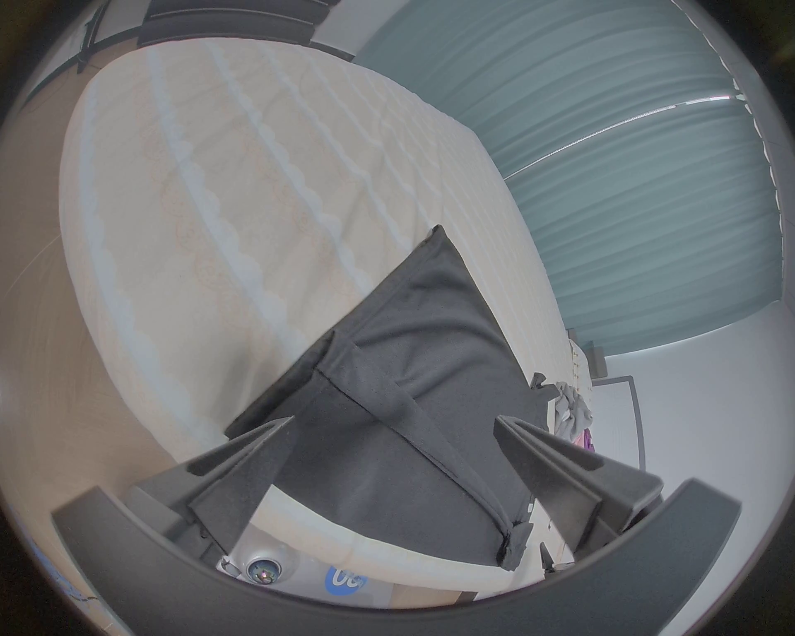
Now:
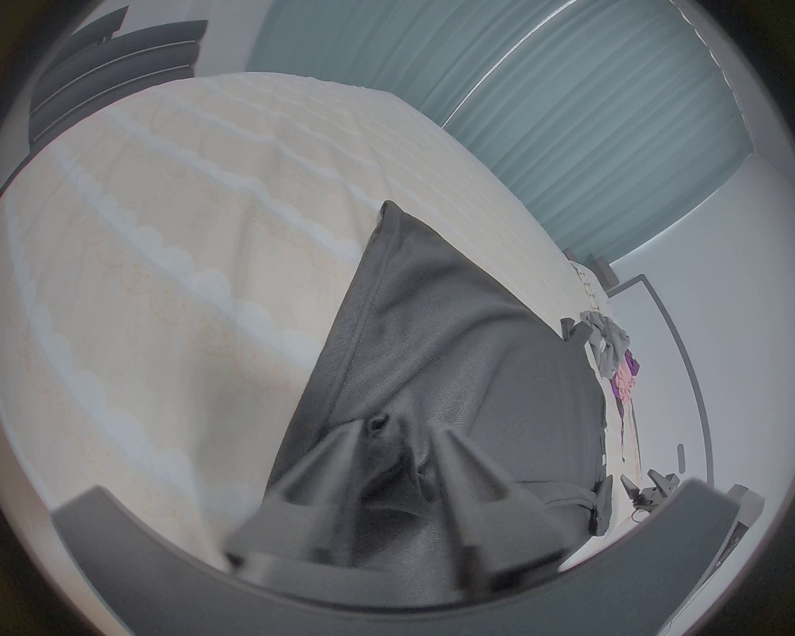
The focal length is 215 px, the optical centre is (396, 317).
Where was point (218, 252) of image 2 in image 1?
[337, 208]
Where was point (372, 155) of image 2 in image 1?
[440, 186]
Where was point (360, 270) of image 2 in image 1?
[408, 259]
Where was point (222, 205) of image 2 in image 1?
[344, 181]
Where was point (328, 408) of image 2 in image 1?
[368, 318]
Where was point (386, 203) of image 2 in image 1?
[438, 226]
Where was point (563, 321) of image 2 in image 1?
[536, 374]
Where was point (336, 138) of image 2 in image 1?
[420, 163]
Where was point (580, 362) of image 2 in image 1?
[538, 412]
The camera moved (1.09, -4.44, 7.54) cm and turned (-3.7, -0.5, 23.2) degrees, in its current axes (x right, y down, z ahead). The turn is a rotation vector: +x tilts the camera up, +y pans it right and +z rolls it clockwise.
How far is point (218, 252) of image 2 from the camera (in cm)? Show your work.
Same point in image 1: (337, 208)
Lens distortion: too large to triangulate
Estimated depth ≈ 9.5 cm
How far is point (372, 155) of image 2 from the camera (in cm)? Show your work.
Same point in image 1: (440, 186)
Lens distortion: too large to triangulate
Estimated depth ≈ 25.0 cm
